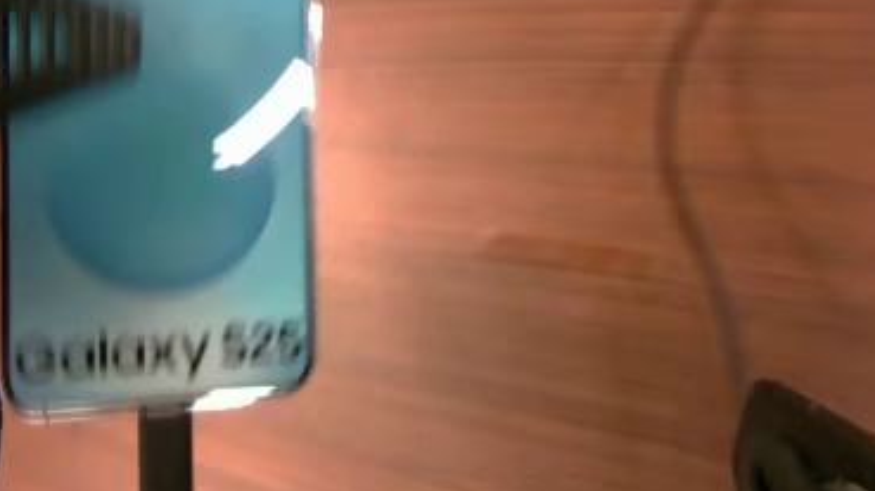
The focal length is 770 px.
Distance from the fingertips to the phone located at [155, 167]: 9.9 cm.
